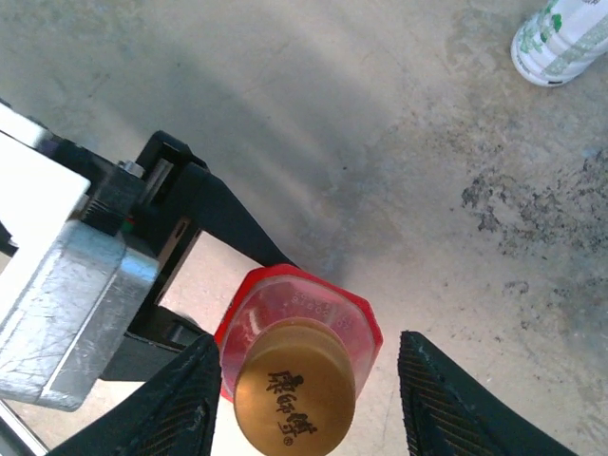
Q1. What's the remaining forward stroke to the white bottle?
A: 13.3 cm
B: 25.4 cm
A1. B

Q2. Where is the white bottle vertically relative to where my hand is pointing, in the wrist camera image?
A: up: 6.9 cm
B: down: 6.9 cm
A2. A

Q3. Horizontal alignment with the white bottle requires moving which way, left or right?
A: left
B: right
A3. B

